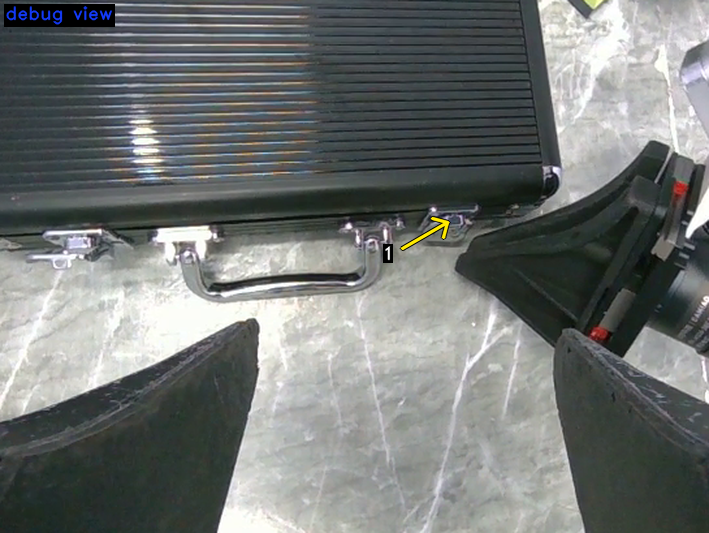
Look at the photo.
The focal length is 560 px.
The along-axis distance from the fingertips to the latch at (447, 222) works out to 12.9 centimetres.
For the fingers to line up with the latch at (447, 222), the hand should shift 1.5 centimetres right.
